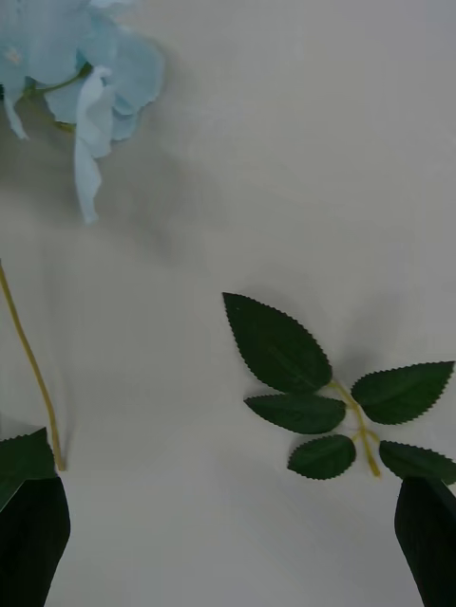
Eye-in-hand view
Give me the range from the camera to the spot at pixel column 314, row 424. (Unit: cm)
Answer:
That's 22.4 cm.
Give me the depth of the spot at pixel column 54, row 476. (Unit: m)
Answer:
Around 0.271 m.
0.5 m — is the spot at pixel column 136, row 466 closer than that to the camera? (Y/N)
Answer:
Y
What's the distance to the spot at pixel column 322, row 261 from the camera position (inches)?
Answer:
8.1 in or so.
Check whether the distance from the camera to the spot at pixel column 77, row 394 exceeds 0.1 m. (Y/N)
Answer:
Y
